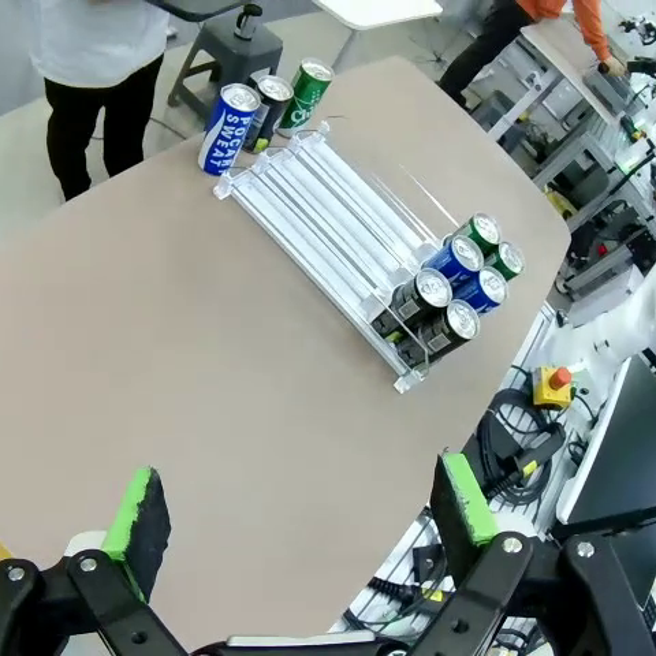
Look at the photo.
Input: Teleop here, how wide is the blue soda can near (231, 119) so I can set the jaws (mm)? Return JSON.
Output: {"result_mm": 52}
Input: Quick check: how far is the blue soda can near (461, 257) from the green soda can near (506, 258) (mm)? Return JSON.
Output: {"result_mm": 88}
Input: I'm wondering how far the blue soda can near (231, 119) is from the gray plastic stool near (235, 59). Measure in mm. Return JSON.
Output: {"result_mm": 1212}
